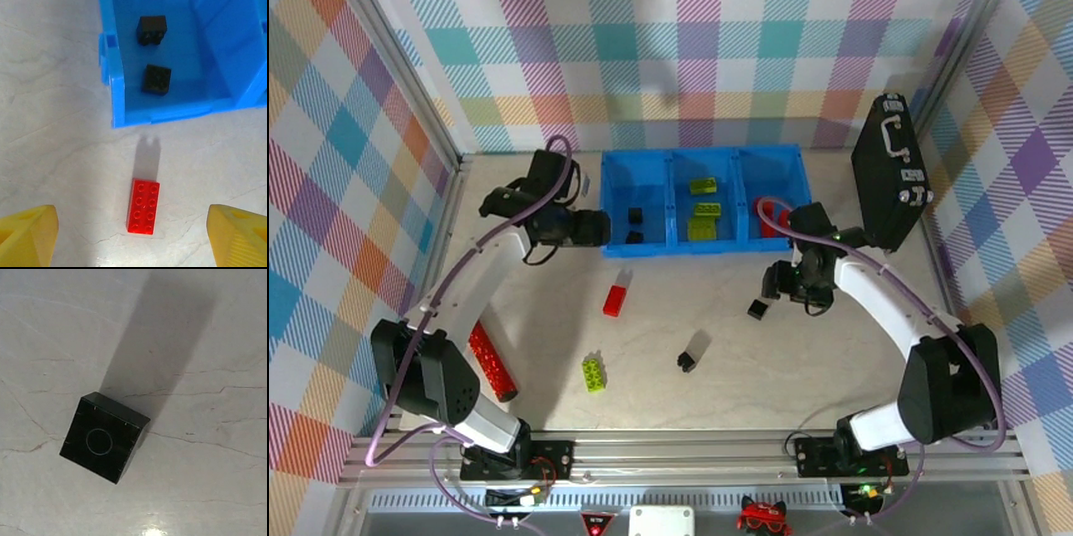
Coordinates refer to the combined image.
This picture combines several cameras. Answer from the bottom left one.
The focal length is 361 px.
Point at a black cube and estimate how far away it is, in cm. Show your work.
Location: (104, 438)
Edge pixels: (86, 467), (118, 403)
Size in the image = √((118 - 86)² + (467 - 403)²) = 72 px
Real size ≈ 3.5 cm
Depth = focal length · real size / size in the image = 361 · 3.5 / 72 = 17.5 cm
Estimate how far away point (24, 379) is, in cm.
19.3
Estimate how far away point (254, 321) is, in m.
0.164
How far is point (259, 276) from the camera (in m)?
0.159
